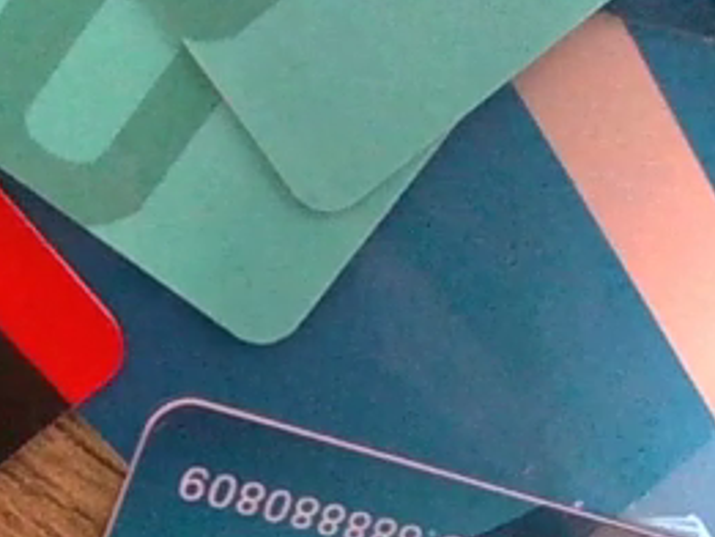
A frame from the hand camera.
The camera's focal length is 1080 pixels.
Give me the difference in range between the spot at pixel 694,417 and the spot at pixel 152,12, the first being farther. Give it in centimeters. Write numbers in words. Two centimetres.
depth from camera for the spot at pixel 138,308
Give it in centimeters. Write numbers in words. Seven centimetres.
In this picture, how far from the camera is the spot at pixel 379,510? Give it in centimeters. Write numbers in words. Eight centimetres.
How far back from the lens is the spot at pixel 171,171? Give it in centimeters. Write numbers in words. Seven centimetres.
